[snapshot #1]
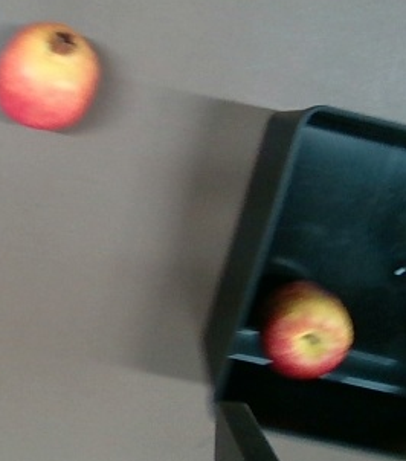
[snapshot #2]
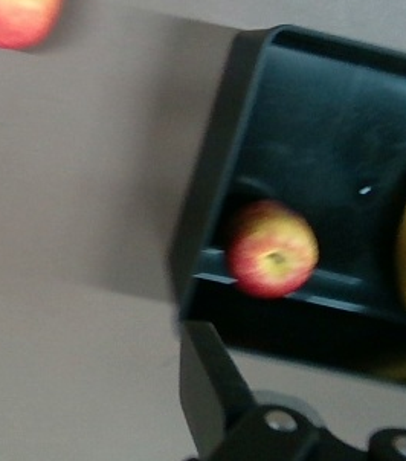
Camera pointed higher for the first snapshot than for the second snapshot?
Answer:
yes
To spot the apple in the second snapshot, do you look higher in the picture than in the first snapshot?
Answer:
yes
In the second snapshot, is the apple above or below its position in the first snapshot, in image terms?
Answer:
above
